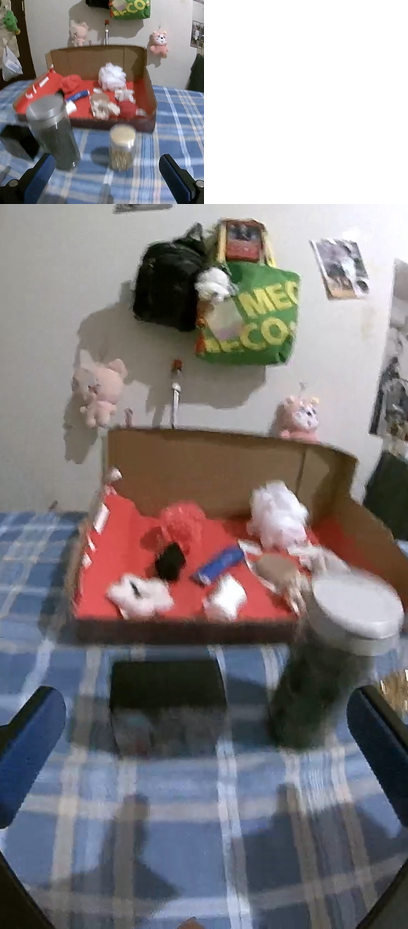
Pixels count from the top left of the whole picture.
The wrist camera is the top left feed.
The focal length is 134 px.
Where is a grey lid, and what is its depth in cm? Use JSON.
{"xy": [46, 108], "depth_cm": 15.8}
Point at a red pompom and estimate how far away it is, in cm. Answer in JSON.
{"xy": [69, 84], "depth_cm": 40.6}
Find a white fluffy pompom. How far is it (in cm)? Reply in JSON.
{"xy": [112, 75], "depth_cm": 40.7}
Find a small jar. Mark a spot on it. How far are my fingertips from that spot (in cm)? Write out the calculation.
Where the fingertips would meet: pixel (106, 154), depth: about 12.9 cm
Small jar: pixel (121, 148), depth: about 18.1 cm
Forward = object depth - fingertip depth = 18.1 - 12.9 = 5.2 cm
Right of the fingertips: about 2.1 cm
Down from the fingertips: about 0.6 cm
Total distance = sqrt(forward^2 + right^2 + down^2) = sqrt(5.2^2 + 2.1^2 + 0.6^2) = 5.6 cm
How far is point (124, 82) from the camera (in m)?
0.440
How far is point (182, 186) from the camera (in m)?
0.066
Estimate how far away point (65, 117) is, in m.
0.176
